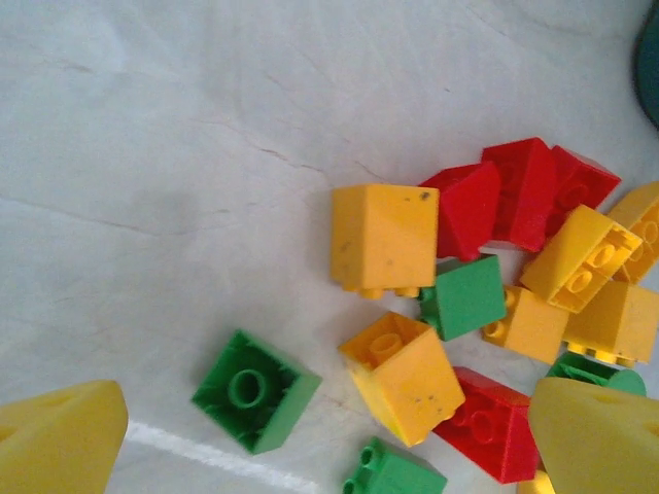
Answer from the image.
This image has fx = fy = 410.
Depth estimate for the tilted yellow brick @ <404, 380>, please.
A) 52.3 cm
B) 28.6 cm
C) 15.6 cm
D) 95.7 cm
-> C
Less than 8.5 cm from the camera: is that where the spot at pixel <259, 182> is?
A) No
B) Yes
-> A
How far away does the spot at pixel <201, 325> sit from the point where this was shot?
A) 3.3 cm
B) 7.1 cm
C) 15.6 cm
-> C
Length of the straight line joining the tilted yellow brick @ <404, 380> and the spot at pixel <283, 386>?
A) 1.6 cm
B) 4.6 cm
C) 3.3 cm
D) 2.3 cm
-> B
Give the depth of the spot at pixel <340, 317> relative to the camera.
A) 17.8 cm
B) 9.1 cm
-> A
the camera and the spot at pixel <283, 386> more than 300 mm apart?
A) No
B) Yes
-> A
